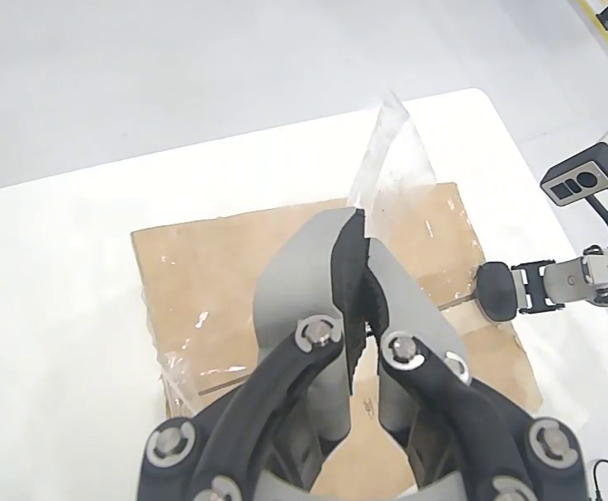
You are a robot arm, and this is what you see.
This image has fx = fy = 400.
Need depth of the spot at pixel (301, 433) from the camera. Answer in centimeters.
8.7 centimeters

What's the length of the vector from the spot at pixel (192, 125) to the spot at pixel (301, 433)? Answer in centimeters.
123.9 centimeters

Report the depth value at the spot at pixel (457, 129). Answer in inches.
25.8 inches

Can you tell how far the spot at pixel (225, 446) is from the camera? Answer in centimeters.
7.1 centimeters

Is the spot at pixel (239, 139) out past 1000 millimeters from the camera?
no

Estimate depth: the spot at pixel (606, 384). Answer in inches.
23.1 inches

